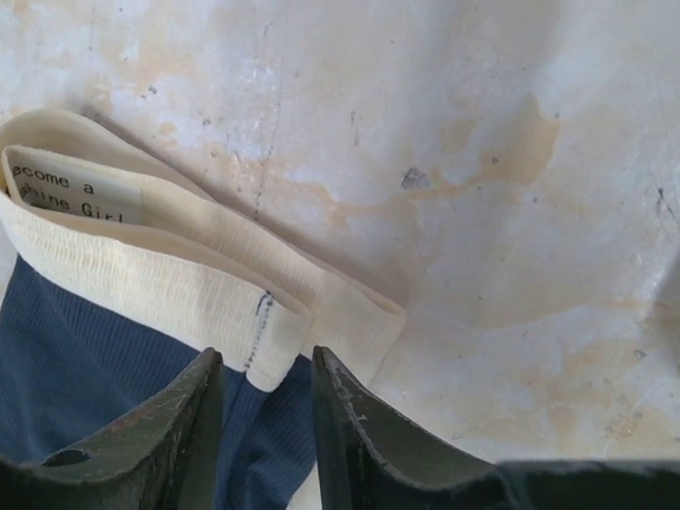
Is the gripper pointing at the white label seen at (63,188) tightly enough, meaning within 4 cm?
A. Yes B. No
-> B.
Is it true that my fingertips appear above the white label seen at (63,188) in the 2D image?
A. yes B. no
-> B.
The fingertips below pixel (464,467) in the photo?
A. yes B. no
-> B.
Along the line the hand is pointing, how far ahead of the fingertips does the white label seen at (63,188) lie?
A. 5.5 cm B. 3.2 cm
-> A.
